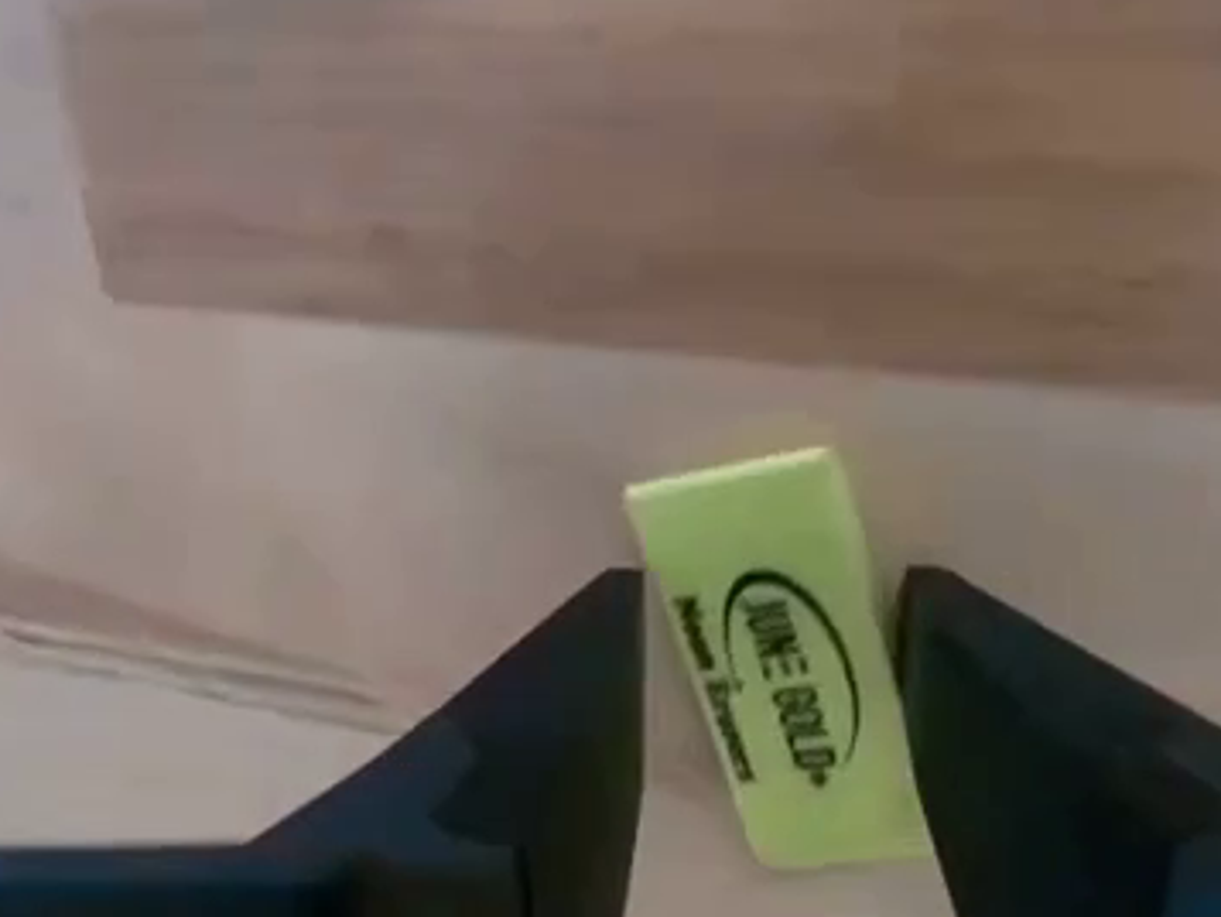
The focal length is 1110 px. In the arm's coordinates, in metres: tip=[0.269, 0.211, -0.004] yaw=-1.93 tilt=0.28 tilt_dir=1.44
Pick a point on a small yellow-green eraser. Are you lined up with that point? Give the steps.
Small yellow-green eraser: at (760, 644)
Spot straight below the gripper: (790, 610)
Offset right in the image ~ -0.003 m
Offset up in the image ~ -0.004 m
Image right, in the arm's axes = (cos(yaw), sin(yaw)) = (cos(-1.93), sin(-1.93)) = (-0.352, -0.936)
Image up, in the arm's axes = (-sin(yaw), cos(yaw)) = (0.936, -0.352)
Move = offset right * image right + offset up * image up = -0.003 * (-0.352, -0.936) + (-0.004) * (0.936, -0.352) = (-0.003, 0.004) m
Goal = tip + move = (0.269, 0.211) + (-0.003, 0.004) = (0.266, 0.215) m
Length of the move = sqrt((-0.003)**2 + 0.004**2) = 0.005 m
Lined up (within 0.02 m)? 0.005 < 0.02, so yes
